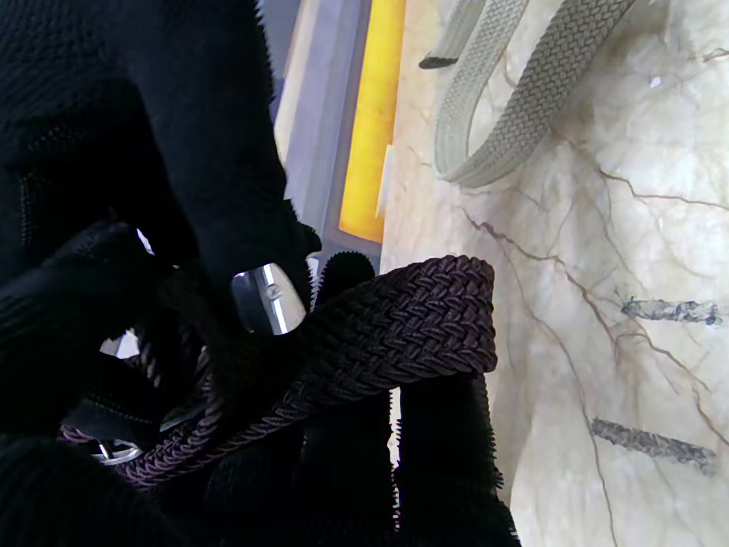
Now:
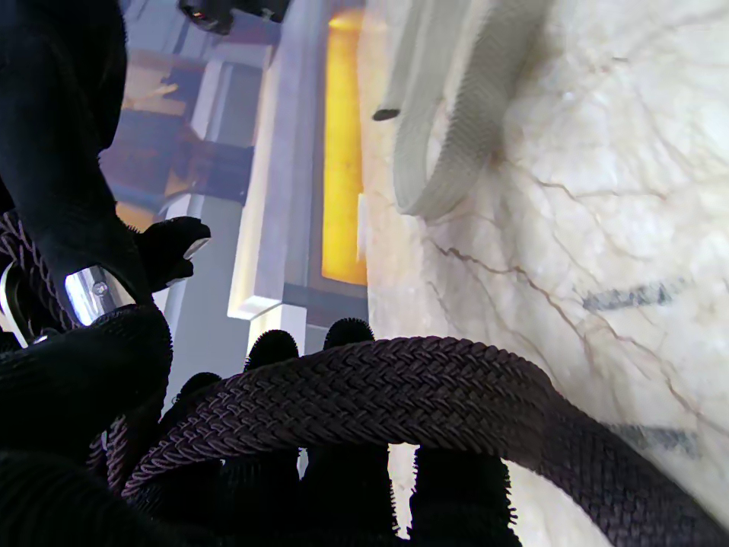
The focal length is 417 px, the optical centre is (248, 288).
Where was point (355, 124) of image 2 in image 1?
[395, 66]
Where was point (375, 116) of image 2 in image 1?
[422, 63]
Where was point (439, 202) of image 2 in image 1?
[482, 172]
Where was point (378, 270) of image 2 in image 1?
[397, 230]
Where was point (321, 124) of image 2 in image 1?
[358, 62]
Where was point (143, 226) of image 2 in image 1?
hidden
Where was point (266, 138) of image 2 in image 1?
[298, 69]
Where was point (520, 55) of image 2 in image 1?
[610, 24]
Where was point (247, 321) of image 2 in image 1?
hidden
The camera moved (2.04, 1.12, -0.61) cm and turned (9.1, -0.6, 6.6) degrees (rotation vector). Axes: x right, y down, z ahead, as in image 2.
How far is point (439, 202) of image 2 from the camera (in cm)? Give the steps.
Match in image 1: (482, 172)
Lens distortion: small
With the camera's turn undone = (482, 172) rotated by (-9.1, 0.6, -6.6) degrees = (469, 215)
Disparity in x = 469 − 439 = 30 px
Pixels from centre = 469 − 248 = 221 px
Depth = (focal length × move right − pixels from centre × move ahead) / disparity = (417 × 2.04 − 221 × (-0.61)) / 30 = (850.68 − (-134.81)) / 30 = 985.49 / 30 = 32.8 cm
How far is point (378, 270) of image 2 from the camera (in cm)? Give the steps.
Match in image 1: (397, 230)
Lens distortion: small
With the camera's turn undone = (397, 230) rotated by (-9.1, 0.6, -6.6) degrees = (396, 280)
Disparity in x = 396 − 378 = 18 px
Pixels from centre = 396 − 248 = 148 px
Depth = (focal length × move right − pixels from centre × move ahead) / disparity = (417 × 2.04 − 148 × (-0.61)) / 18 = (850.68 − (-90.28)) / 18 = 940.96 / 18 = 52.3 cm
